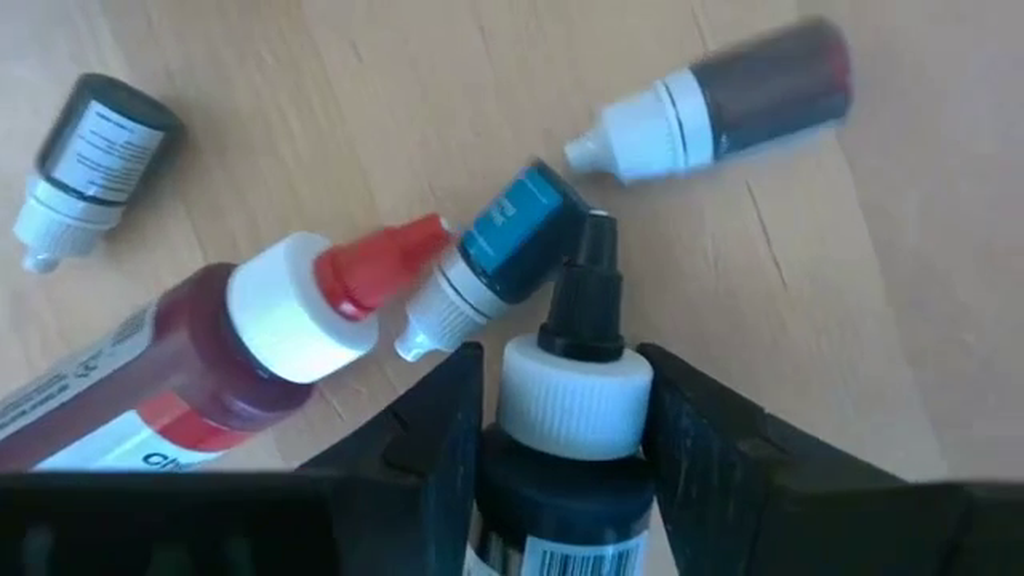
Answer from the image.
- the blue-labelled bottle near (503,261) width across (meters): 0.015
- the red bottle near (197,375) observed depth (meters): 0.083
